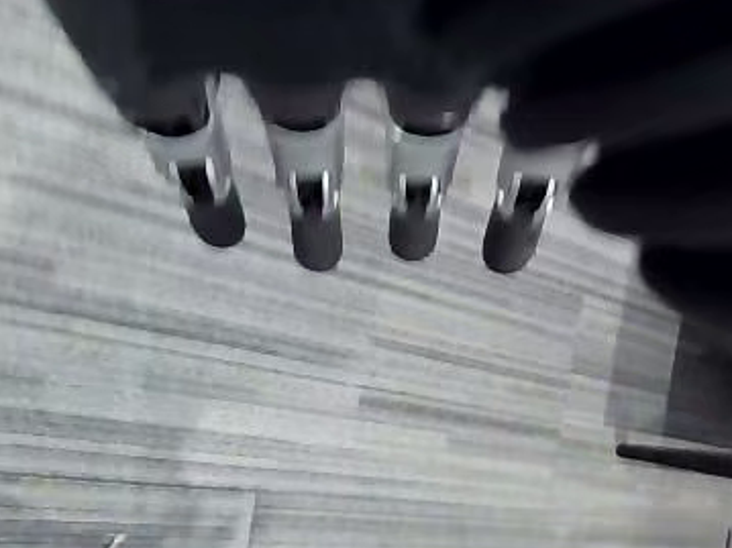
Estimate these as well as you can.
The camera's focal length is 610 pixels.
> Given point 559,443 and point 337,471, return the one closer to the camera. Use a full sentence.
Measured from the camera, the closer of point 559,443 and point 337,471 is point 337,471.
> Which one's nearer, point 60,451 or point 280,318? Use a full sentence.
Of point 60,451 and point 280,318, the one in front from the camera's view is point 60,451.
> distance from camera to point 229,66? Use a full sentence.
The estimated depth of point 229,66 from the camera is 0.096 m.
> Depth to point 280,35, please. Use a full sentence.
Point 280,35 lies at roughly 0.093 m from the camera.
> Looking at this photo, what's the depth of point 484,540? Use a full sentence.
Looking through the camera, point 484,540 is about 0.746 m away.
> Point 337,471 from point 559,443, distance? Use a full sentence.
Point 337,471 and point 559,443 sit about 0.332 m from each other.
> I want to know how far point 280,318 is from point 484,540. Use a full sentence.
Between point 280,318 and point 484,540, the distance is 0.389 m.
